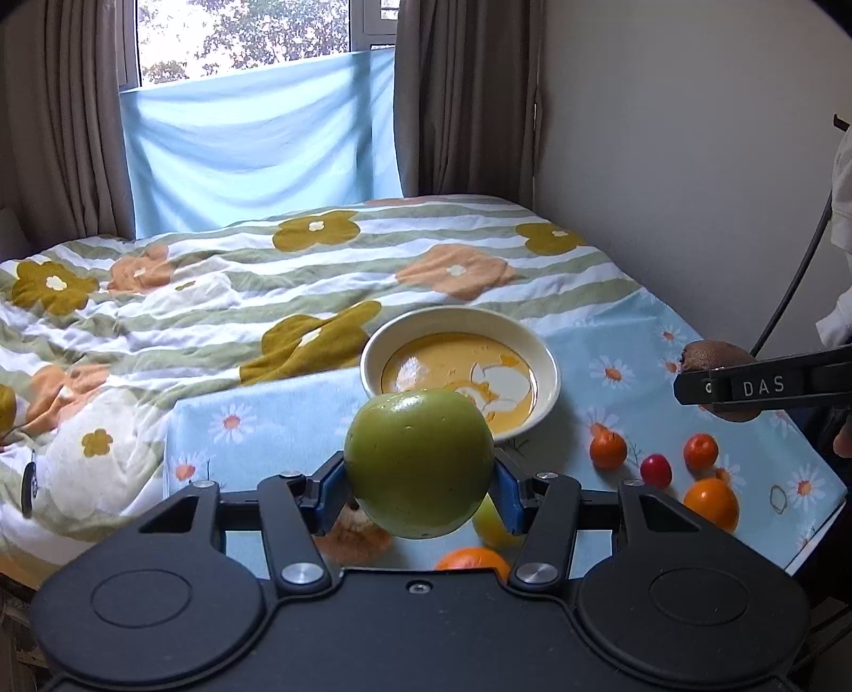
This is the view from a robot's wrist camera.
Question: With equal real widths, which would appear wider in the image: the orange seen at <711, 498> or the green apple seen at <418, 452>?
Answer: the green apple

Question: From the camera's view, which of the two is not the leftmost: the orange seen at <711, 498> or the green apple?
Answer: the orange

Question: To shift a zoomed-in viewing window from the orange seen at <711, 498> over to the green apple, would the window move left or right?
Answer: left

